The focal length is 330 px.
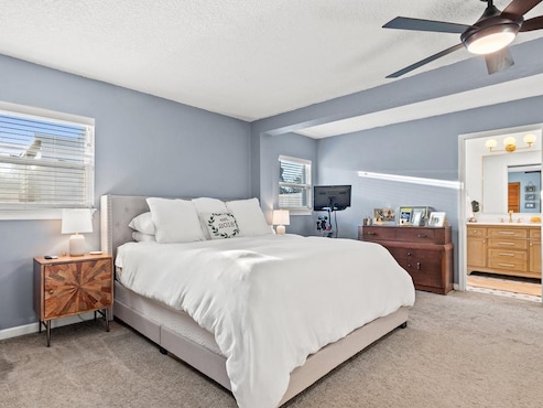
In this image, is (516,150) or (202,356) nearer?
(202,356)

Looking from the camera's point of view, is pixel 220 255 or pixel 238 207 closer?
pixel 220 255

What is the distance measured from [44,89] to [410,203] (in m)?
5.01

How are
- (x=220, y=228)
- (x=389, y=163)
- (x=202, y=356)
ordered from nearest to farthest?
1. (x=202, y=356)
2. (x=220, y=228)
3. (x=389, y=163)

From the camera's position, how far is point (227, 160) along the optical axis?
15.8 feet

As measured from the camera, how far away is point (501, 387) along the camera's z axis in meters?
2.19

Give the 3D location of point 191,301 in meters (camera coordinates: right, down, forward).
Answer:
(-0.52, 0.62, 2.07)

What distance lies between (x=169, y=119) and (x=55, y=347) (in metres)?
2.72

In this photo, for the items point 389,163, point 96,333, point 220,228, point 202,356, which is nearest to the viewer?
point 202,356

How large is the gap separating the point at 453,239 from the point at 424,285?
2.59 ft

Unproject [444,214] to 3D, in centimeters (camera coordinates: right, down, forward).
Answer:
(242, 15, 490)

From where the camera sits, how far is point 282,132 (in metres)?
5.21

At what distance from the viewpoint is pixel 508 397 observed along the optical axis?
2071mm

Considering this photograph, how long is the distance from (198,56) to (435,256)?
3854mm

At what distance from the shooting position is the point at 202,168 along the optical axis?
14.6ft

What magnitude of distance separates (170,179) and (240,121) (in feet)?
5.24

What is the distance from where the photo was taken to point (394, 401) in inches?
77.6

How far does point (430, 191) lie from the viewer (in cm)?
517

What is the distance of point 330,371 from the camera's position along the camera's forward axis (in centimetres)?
226

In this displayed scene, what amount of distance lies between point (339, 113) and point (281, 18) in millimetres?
1919

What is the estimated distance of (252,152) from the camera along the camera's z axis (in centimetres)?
518

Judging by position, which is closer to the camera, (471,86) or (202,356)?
(202,356)

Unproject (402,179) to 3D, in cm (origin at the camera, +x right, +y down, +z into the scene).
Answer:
(205, -39, 546)
